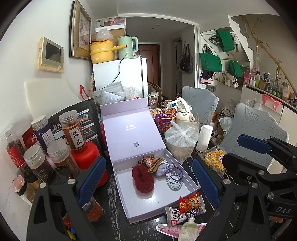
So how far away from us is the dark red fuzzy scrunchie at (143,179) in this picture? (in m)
0.335 m
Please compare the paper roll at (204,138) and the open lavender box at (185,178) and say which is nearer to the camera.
the open lavender box
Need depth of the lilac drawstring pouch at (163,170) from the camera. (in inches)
14.9 in
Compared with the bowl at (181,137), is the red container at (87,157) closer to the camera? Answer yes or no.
yes
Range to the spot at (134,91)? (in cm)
78.3 cm
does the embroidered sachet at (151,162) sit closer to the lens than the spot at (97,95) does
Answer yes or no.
yes
